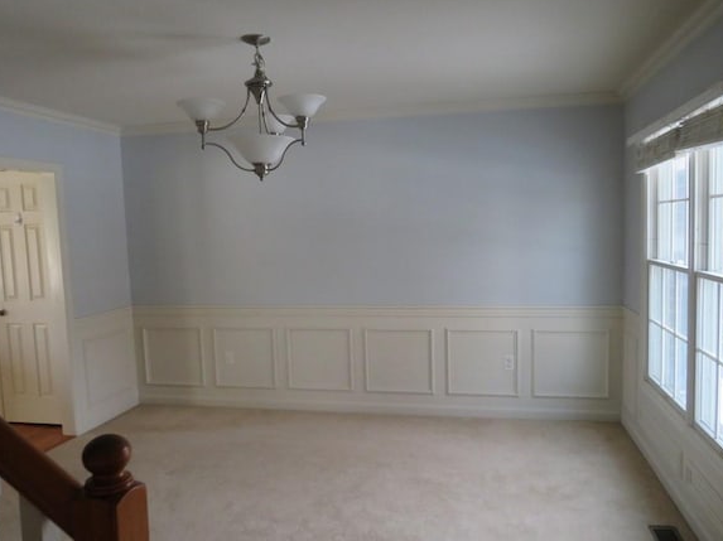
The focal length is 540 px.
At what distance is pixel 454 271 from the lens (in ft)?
14.3

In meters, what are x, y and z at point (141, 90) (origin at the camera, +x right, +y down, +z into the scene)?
(-1.43, -1.18, 3.62)

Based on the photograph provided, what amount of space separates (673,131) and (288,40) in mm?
1966

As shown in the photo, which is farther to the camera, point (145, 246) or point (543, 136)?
point (145, 246)

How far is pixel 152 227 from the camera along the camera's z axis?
16.0 ft

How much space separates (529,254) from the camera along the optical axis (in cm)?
421

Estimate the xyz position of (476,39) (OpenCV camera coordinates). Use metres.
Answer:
(0.58, -1.16, 2.74)

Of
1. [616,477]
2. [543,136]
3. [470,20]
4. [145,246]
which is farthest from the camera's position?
[145,246]

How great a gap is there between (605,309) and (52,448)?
4.29 metres

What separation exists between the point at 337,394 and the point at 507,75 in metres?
2.84

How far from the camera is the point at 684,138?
2.52m

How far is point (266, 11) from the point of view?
7.72 ft

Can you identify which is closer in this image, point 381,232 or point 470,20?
point 470,20

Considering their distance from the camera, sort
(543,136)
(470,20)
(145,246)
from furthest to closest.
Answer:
(145,246), (543,136), (470,20)

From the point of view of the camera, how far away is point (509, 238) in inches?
167

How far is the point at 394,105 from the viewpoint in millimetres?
4233

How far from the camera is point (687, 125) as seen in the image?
2.50m

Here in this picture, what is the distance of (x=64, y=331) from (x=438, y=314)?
295 centimetres

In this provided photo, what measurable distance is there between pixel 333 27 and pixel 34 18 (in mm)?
1282

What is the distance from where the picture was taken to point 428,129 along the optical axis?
4.30m

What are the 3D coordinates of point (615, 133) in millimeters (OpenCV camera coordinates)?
(1888, -1023, 4009)

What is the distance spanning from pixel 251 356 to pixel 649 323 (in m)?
3.16
